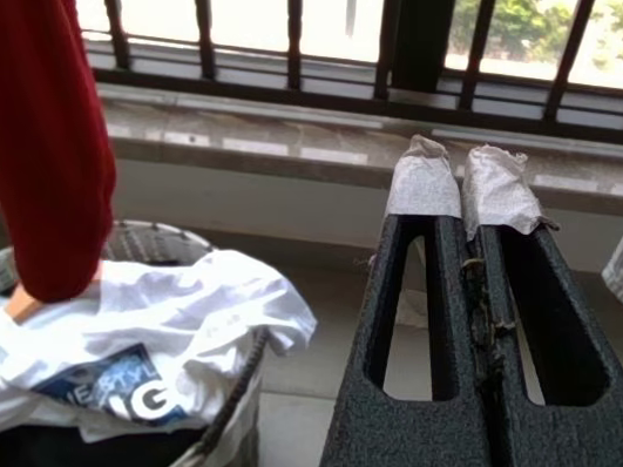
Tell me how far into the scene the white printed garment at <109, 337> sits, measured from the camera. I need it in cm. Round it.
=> 81 cm from the camera.
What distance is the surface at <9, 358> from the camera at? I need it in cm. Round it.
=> Roughly 83 cm from the viewpoint.
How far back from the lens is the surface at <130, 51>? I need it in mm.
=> It's roughly 1205 mm from the lens.
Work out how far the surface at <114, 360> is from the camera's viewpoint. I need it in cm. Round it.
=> It's about 80 cm away.
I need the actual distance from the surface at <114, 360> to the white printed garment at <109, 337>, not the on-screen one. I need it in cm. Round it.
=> Estimated: 3 cm.
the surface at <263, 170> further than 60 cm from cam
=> yes
